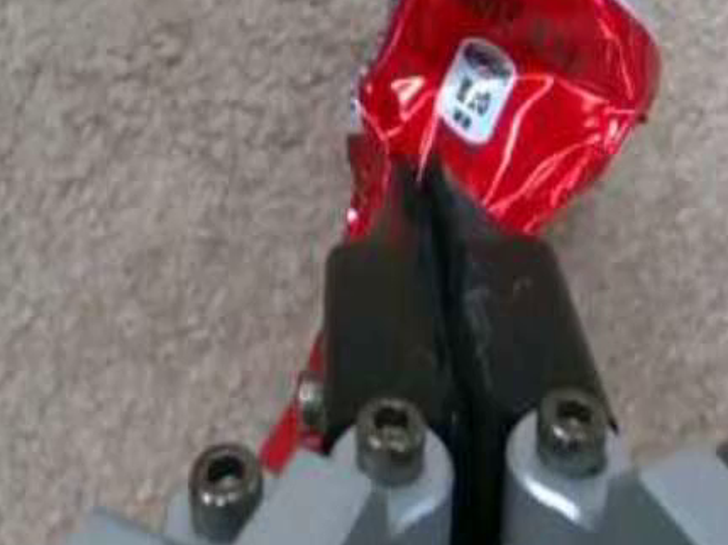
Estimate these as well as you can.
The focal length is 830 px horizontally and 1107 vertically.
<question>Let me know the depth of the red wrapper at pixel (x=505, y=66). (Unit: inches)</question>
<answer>5.6 inches</answer>
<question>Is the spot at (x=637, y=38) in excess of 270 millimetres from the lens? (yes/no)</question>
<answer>No</answer>
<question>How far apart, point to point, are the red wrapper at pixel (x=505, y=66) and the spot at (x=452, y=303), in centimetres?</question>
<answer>4.1 centimetres</answer>
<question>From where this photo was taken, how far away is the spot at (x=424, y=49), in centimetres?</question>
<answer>14.2 centimetres</answer>
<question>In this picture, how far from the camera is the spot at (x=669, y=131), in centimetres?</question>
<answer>18.8 centimetres</answer>
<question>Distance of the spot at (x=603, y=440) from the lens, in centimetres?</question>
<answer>9.3 centimetres</answer>
